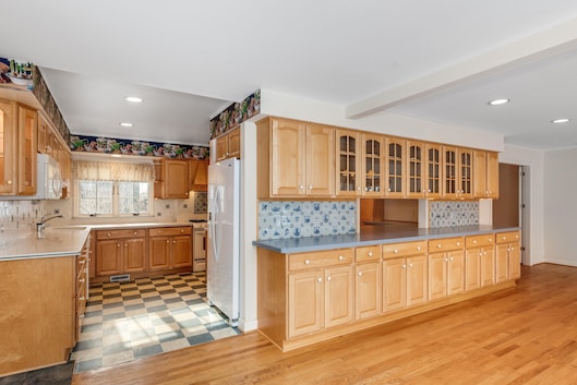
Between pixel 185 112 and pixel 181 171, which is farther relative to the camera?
pixel 181 171

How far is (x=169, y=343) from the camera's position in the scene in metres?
2.98

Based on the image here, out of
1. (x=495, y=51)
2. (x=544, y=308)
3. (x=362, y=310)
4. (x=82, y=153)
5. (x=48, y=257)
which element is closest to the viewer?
(x=495, y=51)

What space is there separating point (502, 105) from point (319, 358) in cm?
317

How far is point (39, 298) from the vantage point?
2.56 m

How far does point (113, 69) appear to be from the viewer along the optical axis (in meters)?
2.61

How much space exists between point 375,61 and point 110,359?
3.13 meters

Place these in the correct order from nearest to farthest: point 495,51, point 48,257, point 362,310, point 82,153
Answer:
point 495,51, point 48,257, point 362,310, point 82,153

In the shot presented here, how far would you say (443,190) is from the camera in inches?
175

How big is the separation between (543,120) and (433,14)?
10.8 feet

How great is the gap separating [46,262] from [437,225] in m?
4.62

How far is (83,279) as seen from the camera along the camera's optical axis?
3.43 meters

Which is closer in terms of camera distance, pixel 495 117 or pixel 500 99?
pixel 500 99

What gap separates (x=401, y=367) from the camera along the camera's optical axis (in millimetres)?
2492

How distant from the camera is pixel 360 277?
3.18 m

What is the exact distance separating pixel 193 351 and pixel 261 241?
1.12m

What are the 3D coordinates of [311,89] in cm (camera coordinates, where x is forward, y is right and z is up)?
(304, 21, 93)

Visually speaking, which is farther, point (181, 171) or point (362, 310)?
point (181, 171)

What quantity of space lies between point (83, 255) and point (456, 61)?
12.7 ft

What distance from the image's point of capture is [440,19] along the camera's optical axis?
1.86 metres

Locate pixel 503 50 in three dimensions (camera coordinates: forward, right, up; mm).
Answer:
(2152, 1409, 926)

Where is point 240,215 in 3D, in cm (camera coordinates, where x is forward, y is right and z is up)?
(333, -48, -24)

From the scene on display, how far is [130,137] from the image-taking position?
579 centimetres
